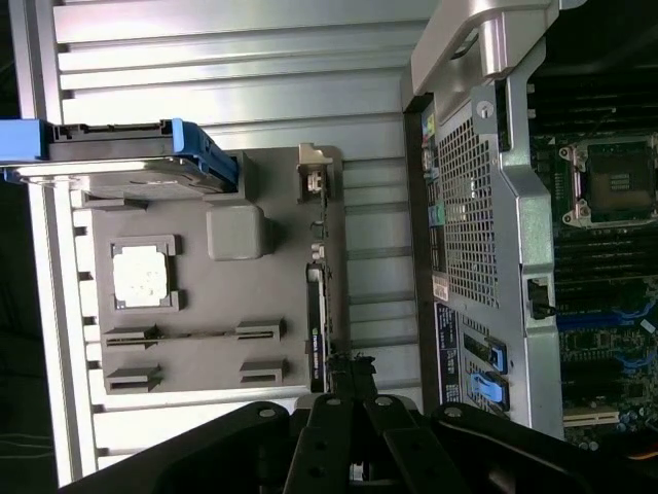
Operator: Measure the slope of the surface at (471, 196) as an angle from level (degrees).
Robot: 90 degrees
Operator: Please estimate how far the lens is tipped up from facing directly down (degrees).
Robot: 1 degree
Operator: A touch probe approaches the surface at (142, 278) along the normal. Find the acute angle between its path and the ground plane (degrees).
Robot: 87 degrees
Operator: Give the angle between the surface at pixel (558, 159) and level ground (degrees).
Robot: 4 degrees
